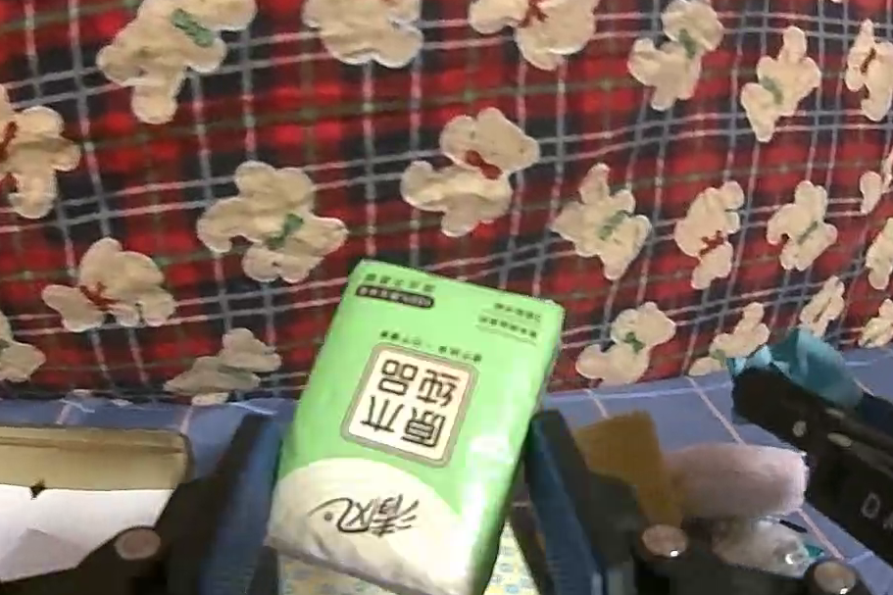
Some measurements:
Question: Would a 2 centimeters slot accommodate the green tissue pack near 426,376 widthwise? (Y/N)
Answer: N

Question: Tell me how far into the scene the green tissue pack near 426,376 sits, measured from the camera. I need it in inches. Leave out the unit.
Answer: 4.7

